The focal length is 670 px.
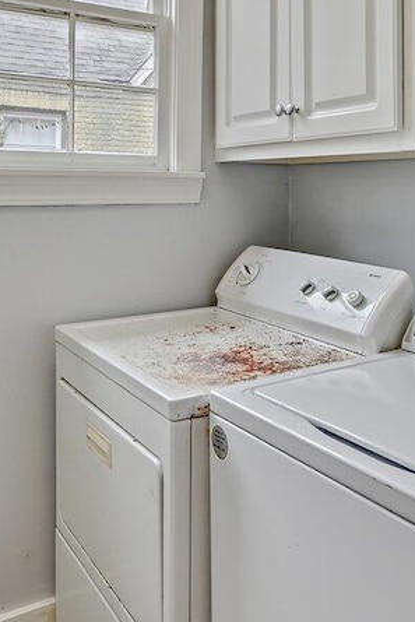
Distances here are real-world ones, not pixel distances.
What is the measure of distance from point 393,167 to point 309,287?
42 cm

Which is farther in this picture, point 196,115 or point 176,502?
point 196,115

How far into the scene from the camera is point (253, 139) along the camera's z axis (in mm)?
1865

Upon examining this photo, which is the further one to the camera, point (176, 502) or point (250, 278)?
point (250, 278)

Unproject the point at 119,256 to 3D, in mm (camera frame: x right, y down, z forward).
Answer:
(-258, -168, 1986)

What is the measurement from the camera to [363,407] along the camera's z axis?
47.1 inches

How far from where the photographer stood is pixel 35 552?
202 cm

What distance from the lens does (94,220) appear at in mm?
1921

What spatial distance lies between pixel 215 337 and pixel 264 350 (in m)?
0.18

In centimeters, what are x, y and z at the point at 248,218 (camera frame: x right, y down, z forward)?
(13, -31, 220)

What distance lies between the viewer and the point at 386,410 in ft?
3.88

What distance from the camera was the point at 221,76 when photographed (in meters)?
1.98

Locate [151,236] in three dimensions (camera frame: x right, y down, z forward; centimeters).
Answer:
(-17, -23, 203)

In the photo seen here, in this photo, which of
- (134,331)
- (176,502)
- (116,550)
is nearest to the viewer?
(176,502)

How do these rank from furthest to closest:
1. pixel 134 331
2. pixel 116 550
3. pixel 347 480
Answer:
pixel 134 331
pixel 116 550
pixel 347 480

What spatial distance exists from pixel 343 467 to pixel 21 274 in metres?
1.14

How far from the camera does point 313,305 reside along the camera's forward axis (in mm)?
1789

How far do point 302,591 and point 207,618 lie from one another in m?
0.36

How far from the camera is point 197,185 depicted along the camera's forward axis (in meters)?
2.06

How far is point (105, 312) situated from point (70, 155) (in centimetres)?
46

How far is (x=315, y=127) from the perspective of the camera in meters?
1.64

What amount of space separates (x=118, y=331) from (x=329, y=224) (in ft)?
2.44

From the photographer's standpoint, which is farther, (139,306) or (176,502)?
(139,306)
